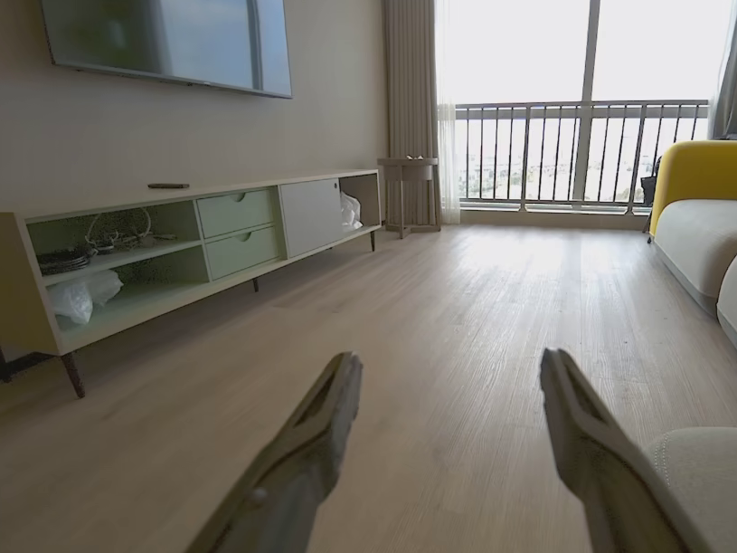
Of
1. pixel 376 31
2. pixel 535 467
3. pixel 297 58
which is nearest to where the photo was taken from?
pixel 535 467

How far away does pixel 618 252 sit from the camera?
2.349 meters

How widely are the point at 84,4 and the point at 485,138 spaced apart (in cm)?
270.0

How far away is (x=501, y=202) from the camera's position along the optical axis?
3.522m

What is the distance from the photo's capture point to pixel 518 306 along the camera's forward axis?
171.0 centimetres

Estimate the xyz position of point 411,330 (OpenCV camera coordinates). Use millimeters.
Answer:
(153, 191, 1569)

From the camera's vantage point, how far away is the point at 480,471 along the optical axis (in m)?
0.872

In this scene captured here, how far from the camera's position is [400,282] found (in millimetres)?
2112

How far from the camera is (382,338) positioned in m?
1.543

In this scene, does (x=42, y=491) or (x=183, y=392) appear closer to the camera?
(x=42, y=491)

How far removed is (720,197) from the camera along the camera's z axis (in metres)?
2.093

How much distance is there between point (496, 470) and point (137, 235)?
1297mm

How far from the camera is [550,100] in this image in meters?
3.273

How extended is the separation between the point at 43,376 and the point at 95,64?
3.220ft

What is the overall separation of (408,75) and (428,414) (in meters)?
2.938

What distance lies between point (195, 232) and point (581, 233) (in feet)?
7.759

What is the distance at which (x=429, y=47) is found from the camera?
3.258m

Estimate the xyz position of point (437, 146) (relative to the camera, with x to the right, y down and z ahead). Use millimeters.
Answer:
(521, -980, 3386)

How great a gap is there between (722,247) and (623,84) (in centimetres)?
222.2

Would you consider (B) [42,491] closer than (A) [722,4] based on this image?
Yes

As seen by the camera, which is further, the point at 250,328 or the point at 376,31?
the point at 376,31

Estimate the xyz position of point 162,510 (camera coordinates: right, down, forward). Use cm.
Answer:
(-37.9, 43.4, 88.6)

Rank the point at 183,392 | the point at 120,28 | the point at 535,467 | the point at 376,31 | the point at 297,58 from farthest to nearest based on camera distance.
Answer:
the point at 376,31, the point at 297,58, the point at 120,28, the point at 183,392, the point at 535,467
